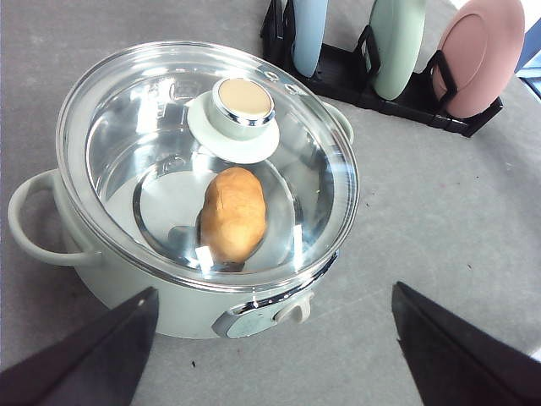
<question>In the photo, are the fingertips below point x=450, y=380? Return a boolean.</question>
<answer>False</answer>
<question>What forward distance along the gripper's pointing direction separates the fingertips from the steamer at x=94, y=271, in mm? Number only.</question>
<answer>146</answer>
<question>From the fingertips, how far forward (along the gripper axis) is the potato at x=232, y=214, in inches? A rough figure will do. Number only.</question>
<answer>8</answer>
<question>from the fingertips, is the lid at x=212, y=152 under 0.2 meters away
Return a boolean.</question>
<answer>True</answer>
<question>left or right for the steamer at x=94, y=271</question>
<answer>left</answer>
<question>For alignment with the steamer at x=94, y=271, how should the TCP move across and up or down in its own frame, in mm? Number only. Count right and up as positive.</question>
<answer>-136, -76</answer>
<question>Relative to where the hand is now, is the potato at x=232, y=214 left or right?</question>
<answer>left</answer>
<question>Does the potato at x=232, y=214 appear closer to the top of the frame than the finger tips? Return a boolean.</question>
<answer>True</answer>
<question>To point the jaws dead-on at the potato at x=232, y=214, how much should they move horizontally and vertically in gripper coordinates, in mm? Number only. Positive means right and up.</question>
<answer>-39, -53</answer>
